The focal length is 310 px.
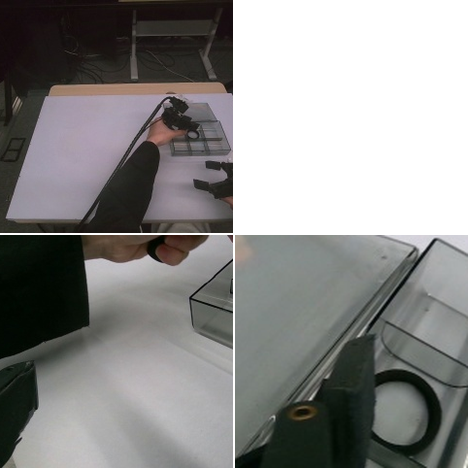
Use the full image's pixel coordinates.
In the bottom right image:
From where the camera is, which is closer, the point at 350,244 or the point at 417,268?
the point at 417,268

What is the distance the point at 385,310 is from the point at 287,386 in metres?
0.065

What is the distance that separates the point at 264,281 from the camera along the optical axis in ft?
0.672

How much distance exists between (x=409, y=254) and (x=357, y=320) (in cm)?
5.3

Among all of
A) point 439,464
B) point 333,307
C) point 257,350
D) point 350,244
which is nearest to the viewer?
point 439,464

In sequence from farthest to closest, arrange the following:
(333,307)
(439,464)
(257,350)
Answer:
(333,307), (257,350), (439,464)

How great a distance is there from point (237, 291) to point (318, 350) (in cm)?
6.3

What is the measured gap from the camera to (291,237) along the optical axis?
22.8 centimetres

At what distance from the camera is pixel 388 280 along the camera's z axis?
20.7 cm

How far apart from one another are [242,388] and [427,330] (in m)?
0.112

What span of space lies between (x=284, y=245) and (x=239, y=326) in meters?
0.072

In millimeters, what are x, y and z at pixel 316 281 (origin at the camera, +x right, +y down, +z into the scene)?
(-22, -46, 210)

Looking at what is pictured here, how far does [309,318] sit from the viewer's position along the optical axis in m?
0.194

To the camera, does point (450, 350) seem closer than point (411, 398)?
No

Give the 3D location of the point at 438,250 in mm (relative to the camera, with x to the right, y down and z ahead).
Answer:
(54, -63, 185)

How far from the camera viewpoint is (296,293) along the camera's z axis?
203 mm

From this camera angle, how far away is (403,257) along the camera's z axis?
0.230 m

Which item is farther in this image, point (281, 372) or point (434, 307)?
point (434, 307)

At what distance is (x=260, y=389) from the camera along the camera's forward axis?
0.551 feet

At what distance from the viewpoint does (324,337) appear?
7.41 inches

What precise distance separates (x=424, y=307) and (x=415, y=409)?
7.5cm

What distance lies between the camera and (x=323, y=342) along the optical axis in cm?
18.7

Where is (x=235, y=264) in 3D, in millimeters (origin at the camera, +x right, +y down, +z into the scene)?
(-72, -55, 210)
